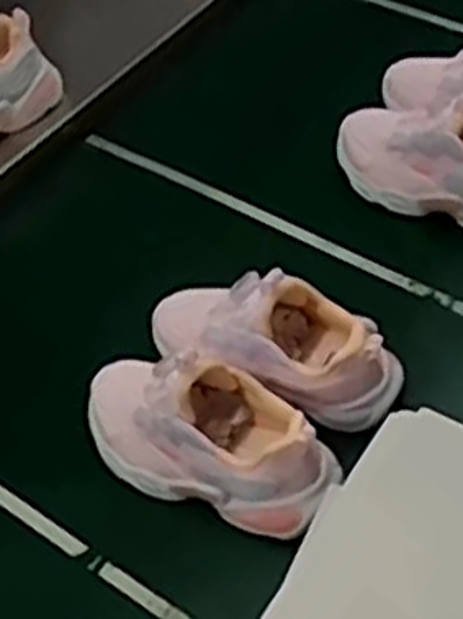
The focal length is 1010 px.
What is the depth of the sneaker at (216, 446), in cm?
68.4
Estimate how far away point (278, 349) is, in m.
0.693
